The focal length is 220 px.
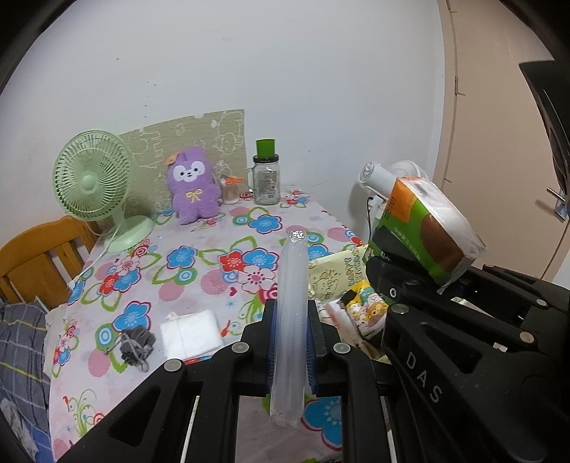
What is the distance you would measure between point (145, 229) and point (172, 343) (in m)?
0.403

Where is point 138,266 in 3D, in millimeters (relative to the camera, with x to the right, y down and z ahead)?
(-338, 40, 415)

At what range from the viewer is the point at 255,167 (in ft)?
1.892

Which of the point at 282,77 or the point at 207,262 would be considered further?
the point at 282,77

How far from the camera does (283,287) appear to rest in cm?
10.8

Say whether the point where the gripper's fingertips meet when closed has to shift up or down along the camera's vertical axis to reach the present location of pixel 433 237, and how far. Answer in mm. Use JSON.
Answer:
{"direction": "up", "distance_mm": 40}

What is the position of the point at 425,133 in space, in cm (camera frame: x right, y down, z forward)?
(72.9, -61.1, 87.3)

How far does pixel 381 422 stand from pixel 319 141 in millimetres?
818

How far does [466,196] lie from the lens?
0.842 meters

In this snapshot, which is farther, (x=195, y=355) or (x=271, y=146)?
(x=271, y=146)

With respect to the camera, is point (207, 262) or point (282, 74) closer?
point (207, 262)

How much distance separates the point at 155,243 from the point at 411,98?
1.179 meters

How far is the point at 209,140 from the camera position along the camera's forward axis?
1.926 ft

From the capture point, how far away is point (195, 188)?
0.535 metres

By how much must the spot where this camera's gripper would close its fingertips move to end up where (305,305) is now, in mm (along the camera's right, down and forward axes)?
(9, -7, -25)

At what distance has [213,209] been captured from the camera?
22.58 inches

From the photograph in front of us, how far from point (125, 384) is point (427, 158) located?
1.459 m

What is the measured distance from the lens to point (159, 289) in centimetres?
36.2

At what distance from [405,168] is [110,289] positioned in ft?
3.307

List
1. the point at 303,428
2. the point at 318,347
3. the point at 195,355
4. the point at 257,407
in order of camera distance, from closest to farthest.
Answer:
the point at 318,347 < the point at 303,428 < the point at 257,407 < the point at 195,355

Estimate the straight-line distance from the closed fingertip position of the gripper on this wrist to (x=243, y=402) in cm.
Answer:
18.2

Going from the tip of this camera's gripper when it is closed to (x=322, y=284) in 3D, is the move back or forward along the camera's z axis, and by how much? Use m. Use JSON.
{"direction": "forward", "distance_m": 0.168}

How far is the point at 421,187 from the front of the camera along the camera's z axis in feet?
0.307

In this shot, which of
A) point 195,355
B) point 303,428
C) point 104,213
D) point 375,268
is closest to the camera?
point 375,268

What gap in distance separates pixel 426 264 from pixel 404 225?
2.2cm

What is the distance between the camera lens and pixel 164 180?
0.593m

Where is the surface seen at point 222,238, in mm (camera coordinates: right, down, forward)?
(-151, -25, 497)
